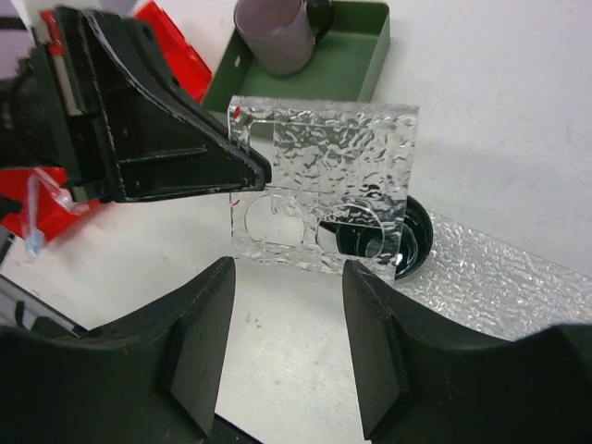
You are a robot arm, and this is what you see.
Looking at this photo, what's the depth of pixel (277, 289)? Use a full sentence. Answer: Pixel (277, 289) sits 0.448 m from the camera.
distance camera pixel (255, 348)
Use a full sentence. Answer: The distance from the camera to pixel (255, 348) is 0.438 m.
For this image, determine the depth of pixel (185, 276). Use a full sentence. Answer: Pixel (185, 276) sits 0.489 m from the camera.
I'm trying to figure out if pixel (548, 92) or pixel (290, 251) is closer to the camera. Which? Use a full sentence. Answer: Of pixel (548, 92) and pixel (290, 251), the lower depth value goes to pixel (290, 251).
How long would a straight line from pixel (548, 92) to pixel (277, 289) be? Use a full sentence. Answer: The estimated distance from pixel (277, 289) to pixel (548, 92) is 0.392 m.
